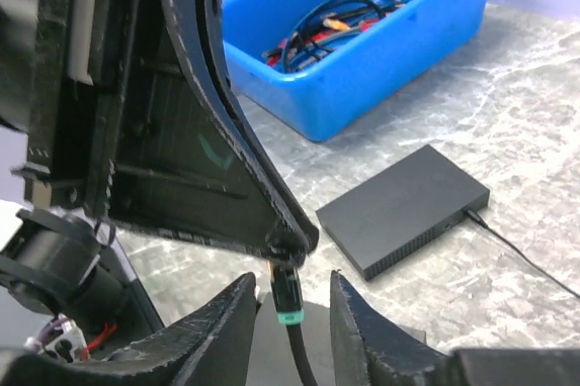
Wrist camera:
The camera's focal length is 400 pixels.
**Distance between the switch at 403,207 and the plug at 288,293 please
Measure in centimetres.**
27.5 centimeters.

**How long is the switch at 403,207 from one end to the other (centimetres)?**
15.9 centimeters.

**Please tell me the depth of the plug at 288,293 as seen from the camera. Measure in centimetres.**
17.7 centimeters.

